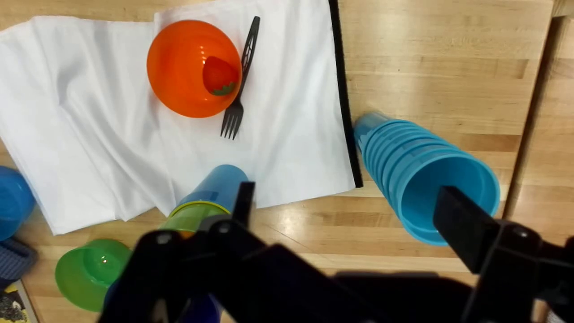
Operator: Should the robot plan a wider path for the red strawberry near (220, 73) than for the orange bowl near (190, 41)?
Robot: No.
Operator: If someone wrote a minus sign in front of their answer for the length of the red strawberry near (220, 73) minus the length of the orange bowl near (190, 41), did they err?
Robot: No.
